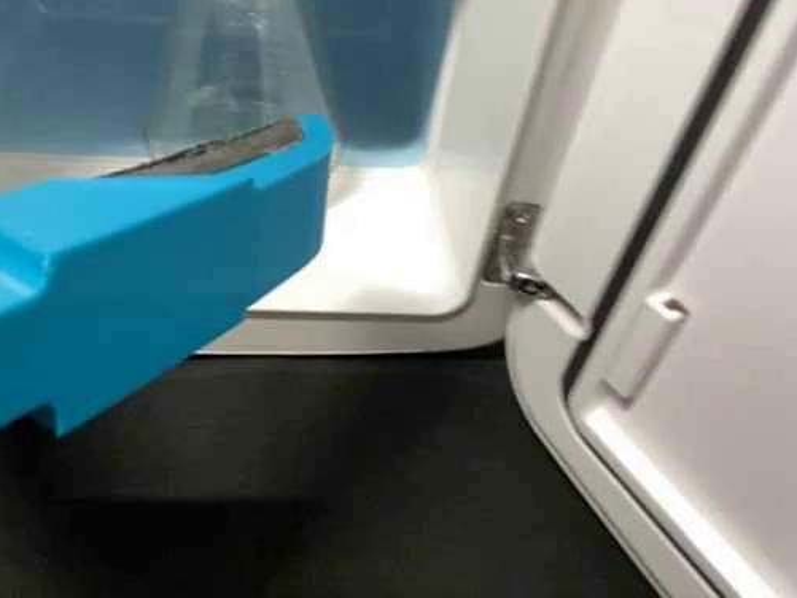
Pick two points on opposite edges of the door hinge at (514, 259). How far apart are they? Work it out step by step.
Physical size ~ 2.8 cm
Edge pixels: (506, 205), (520, 296)
Size in pixels = sqrt((520 - 506)**2 + (296 - 205)**2) = 92 px
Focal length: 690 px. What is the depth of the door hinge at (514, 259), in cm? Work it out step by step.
Distance from the camera = focal length * physical size / size in pixels = 690 * 2.8 / 92 = 21.0 cm
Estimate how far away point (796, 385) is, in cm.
15.0
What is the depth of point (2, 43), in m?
0.330
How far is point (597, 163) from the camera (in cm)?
18.0
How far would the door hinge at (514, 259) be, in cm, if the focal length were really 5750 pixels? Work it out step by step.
Distance from the camera = focal length * physical size / size in pixels = 5750 * 2.8 / 92 = 175.0 cm
